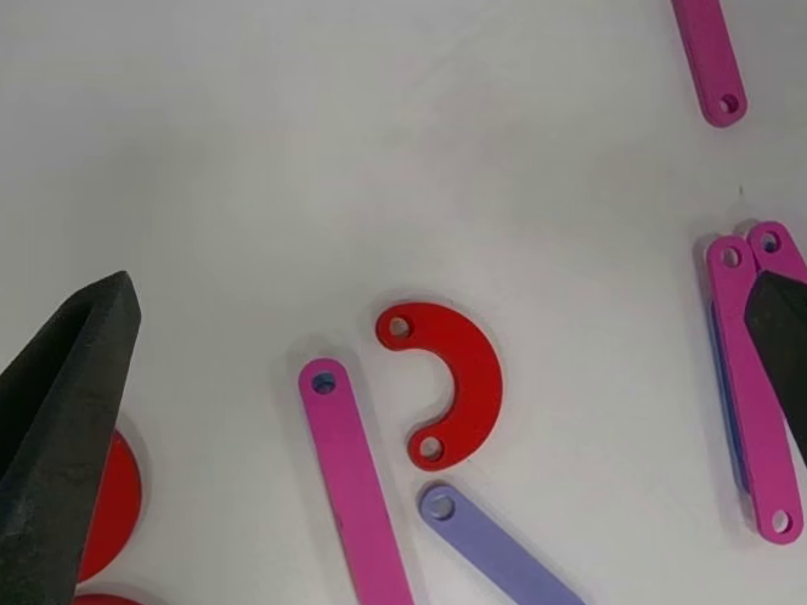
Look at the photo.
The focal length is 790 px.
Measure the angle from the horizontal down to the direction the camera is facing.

Approx. 79°.

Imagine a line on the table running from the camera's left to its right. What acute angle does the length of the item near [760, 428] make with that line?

Approx. 81°.

